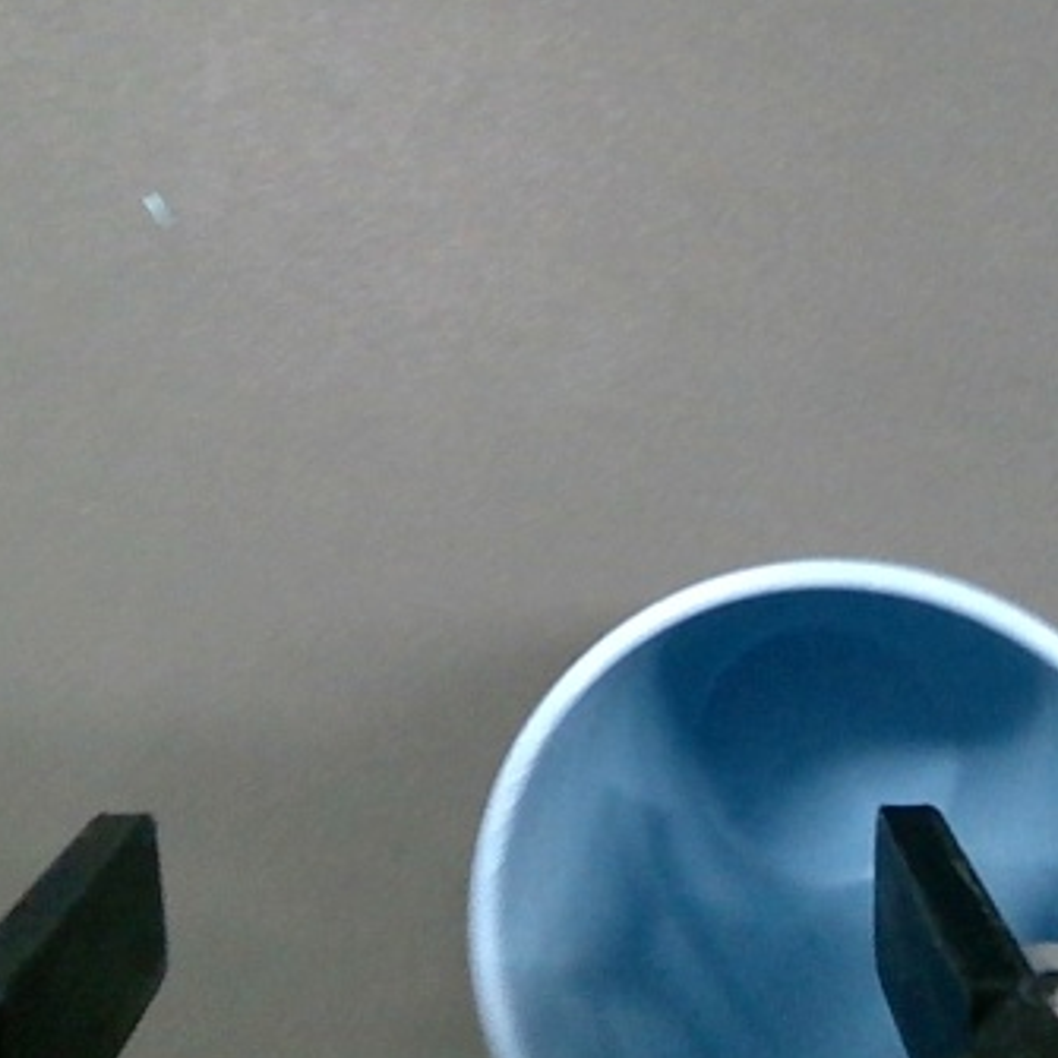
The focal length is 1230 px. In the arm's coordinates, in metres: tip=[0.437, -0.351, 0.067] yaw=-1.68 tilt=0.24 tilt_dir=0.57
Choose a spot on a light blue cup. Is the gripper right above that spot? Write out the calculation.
Light blue cup: at (686, 1015)
Going straight down, the gripper lands at: (523, 890)
Gap right in the picture ≈ 0.020 m
Gap up in the picture ≈ -0.024 m
Picture right, in the arm's axes = (cos(yaw), sin(yaw)) = (cos(-1.68), sin(-1.68)) = (-0.109, -0.994)
Picture up, in the arm's axes = (-sin(yaw), cos(yaw)) = (0.994, -0.109)
Move = gap right × picture right + gap up × picture up = 0.020 × (-0.109, -0.994) + (-0.024) × (0.994, -0.109) = (-0.026, -0.017) m
Goal = tip + move = (0.437, -0.351) + (-0.026, -0.017) = (0.411, -0.368) m
Distance to move = √((-0.026)² + (-0.017)²) = 0.031 m
Lined up (within 0.02 m)? 0.031 ≥ 0.02, so no
